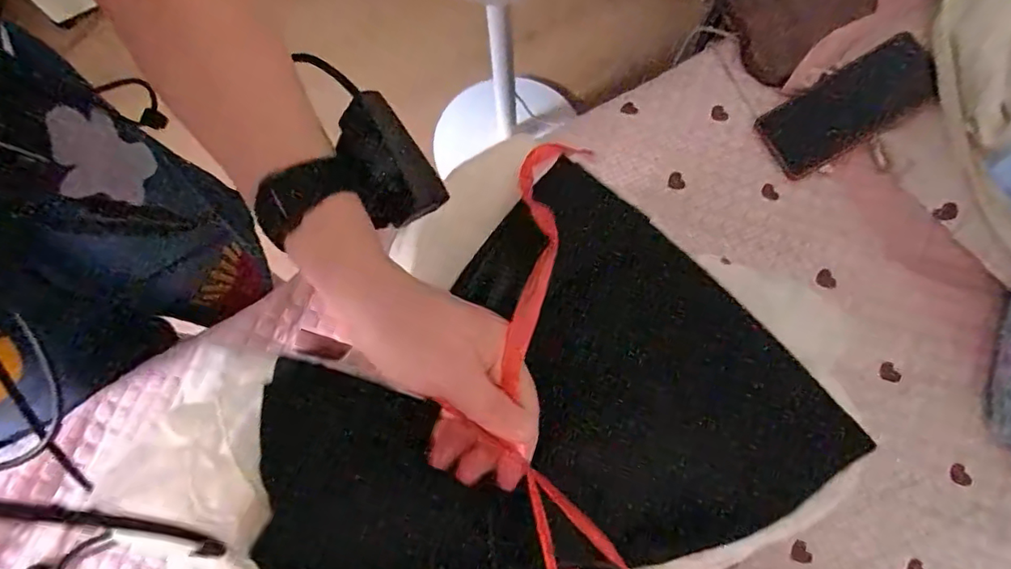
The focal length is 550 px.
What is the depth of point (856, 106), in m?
0.541
